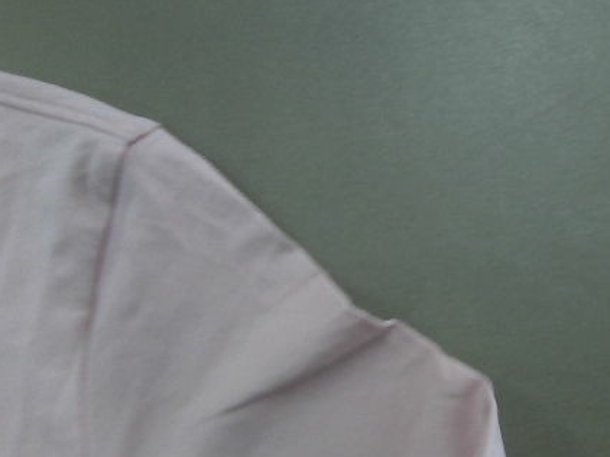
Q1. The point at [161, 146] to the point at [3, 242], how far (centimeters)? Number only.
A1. 6.3

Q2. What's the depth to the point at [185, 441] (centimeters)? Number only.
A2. 20.2

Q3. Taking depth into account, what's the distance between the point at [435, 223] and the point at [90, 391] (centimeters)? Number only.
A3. 11.9

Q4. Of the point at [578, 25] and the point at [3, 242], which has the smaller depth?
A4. point at [578, 25]

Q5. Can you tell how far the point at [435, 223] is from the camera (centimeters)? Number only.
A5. 20.0

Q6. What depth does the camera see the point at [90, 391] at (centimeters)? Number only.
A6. 21.4

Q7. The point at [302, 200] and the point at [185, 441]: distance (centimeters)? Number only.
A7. 8.1

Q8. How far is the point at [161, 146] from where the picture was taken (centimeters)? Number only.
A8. 22.6

